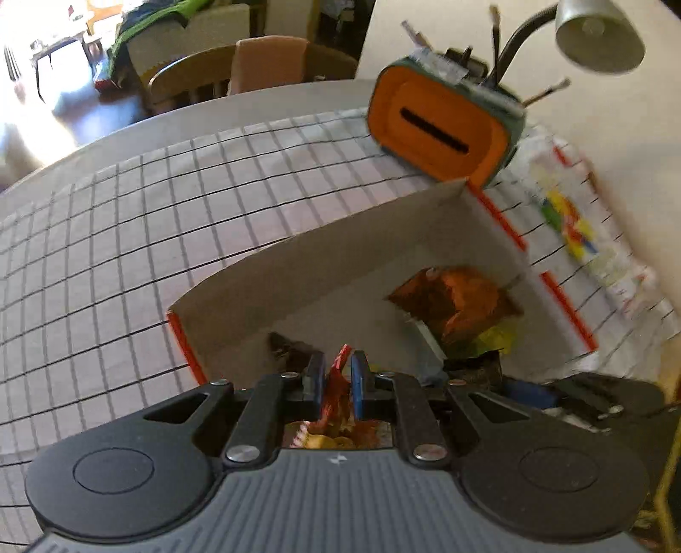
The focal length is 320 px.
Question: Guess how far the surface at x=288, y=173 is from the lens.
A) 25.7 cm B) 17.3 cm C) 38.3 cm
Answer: C

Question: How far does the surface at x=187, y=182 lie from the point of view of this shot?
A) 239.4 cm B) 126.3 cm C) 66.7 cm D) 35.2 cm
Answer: D

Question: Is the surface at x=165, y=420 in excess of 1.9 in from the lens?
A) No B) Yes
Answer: B

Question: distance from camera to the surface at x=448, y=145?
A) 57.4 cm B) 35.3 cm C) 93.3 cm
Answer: B

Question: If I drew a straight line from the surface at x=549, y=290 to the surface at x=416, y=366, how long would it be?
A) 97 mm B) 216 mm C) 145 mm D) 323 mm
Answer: C

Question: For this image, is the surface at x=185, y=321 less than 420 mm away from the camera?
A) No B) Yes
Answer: B

